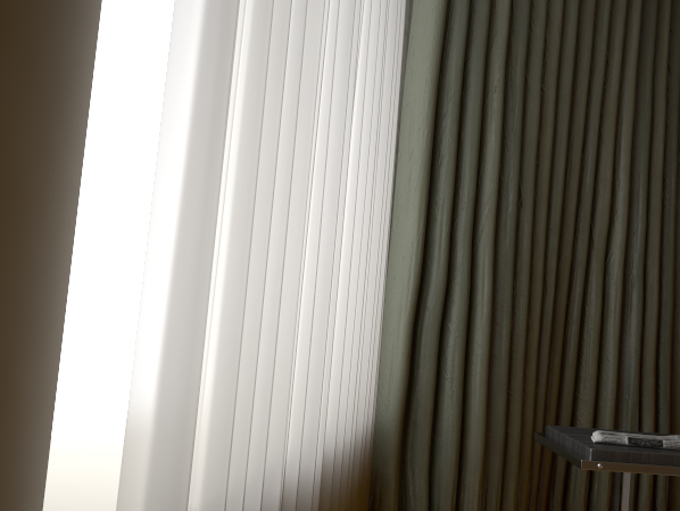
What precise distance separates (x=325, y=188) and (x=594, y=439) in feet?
3.26

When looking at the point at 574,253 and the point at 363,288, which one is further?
the point at 574,253

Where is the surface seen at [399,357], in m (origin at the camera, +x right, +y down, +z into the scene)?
(0.19, 0.32, 3.14)

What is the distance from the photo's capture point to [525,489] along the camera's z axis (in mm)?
3458

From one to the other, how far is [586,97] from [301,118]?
225cm

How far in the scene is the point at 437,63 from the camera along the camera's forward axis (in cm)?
318

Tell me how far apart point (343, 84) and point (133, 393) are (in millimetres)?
1099

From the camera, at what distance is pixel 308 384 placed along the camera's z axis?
1970 mm

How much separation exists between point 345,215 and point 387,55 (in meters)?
0.67

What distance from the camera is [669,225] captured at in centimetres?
396

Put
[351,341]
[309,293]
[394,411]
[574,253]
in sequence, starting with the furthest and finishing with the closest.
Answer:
1. [574,253]
2. [394,411]
3. [351,341]
4. [309,293]

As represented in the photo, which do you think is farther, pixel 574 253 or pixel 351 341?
pixel 574 253

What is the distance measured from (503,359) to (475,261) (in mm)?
343

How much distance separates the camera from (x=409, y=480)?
125 inches

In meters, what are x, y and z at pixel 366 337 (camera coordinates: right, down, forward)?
(0.07, 0.22, 2.74)

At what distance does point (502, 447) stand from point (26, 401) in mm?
2534

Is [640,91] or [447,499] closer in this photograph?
[447,499]

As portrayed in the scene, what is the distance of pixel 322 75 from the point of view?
184 cm

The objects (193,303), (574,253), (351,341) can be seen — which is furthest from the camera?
(574,253)

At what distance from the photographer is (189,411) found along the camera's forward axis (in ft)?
3.72

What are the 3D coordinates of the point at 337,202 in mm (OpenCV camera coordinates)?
(-5, -106, 1999)

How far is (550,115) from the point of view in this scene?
139 inches

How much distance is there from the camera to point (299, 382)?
1.87 meters
